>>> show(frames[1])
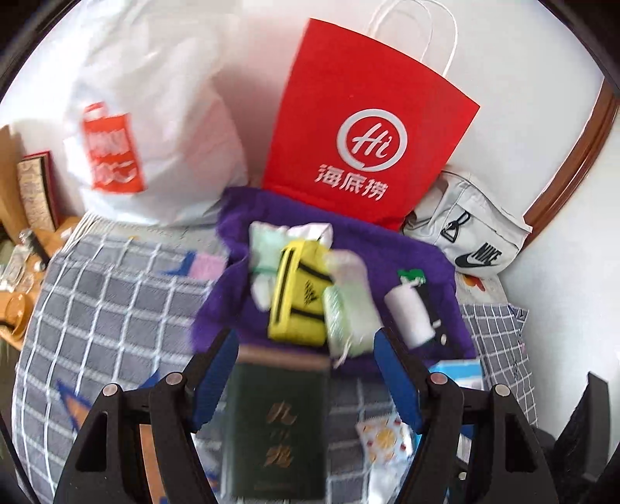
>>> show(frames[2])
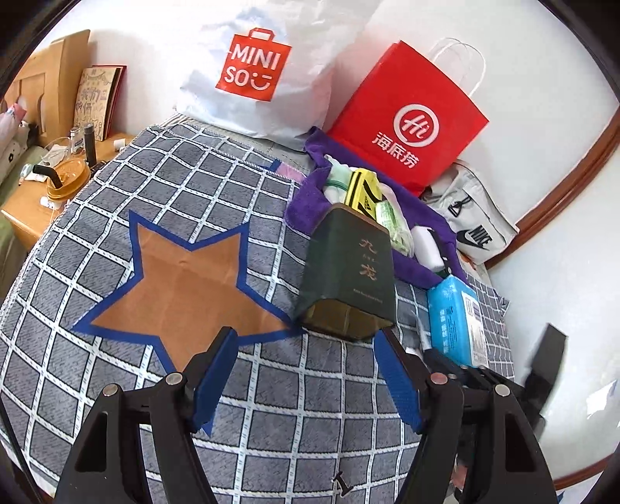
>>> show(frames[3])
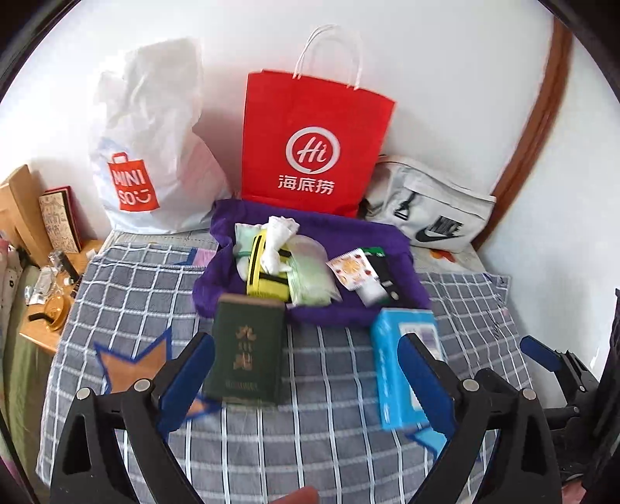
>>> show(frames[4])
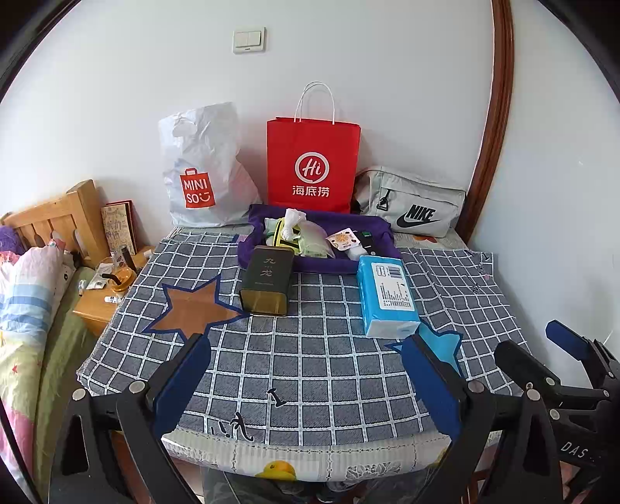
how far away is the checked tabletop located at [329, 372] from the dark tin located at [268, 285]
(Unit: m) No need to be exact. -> 0.17m.
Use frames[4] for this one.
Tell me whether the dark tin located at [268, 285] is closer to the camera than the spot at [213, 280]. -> Yep.
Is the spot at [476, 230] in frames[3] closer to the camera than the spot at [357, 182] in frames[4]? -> Yep.
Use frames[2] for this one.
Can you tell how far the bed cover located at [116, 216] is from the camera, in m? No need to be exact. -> 0.17m.
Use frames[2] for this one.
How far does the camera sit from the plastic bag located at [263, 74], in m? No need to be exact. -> 0.23m.
